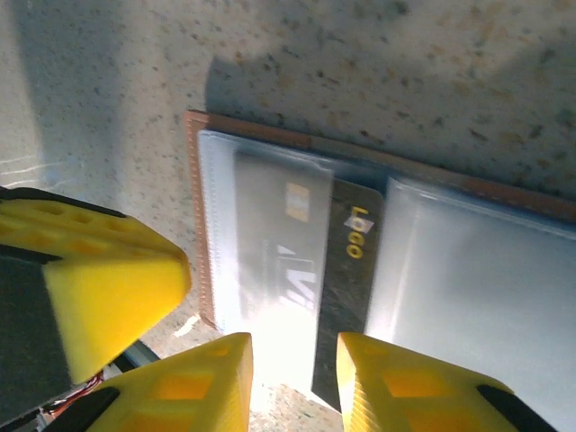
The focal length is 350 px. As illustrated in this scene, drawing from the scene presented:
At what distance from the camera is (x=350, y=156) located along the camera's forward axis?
97 millimetres

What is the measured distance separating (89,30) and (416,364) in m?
0.200

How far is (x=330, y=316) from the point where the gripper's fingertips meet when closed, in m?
0.021

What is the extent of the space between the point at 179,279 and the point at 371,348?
0.210ft

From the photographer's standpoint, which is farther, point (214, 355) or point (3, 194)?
point (3, 194)

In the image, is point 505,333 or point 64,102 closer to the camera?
point 505,333

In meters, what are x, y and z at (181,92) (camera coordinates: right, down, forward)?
(-0.043, -0.051, 0.139)

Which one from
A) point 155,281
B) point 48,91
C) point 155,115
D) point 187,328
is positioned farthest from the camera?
point 48,91

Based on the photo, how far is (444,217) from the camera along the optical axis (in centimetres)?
7.7

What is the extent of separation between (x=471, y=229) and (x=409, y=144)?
2.6 cm

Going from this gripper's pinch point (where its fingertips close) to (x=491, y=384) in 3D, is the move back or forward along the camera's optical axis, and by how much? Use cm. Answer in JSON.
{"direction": "back", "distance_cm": 3.0}

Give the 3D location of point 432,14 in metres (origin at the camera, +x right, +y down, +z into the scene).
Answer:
(0.030, -0.043, 0.074)

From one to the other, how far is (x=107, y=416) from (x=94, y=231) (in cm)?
7.1

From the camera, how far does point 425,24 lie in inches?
2.97

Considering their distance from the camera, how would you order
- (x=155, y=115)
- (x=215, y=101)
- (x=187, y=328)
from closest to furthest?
(x=215, y=101) → (x=155, y=115) → (x=187, y=328)

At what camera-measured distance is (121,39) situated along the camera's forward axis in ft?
0.508

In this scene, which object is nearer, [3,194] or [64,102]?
[3,194]

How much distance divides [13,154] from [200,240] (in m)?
0.319

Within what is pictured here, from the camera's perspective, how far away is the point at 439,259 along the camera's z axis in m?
0.081

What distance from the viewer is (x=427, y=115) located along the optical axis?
8.2cm

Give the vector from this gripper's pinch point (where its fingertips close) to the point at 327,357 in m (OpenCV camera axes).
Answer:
(0.011, 0.012, 0.025)

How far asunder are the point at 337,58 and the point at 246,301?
93 millimetres

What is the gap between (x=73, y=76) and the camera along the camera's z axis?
20.1cm

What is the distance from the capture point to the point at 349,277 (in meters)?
0.100

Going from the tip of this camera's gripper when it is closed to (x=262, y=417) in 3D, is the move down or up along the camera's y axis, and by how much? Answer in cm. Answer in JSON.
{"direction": "down", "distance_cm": 7.1}

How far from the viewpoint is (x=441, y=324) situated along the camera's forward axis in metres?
0.087

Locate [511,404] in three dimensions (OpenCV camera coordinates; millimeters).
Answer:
(36, 30, 57)
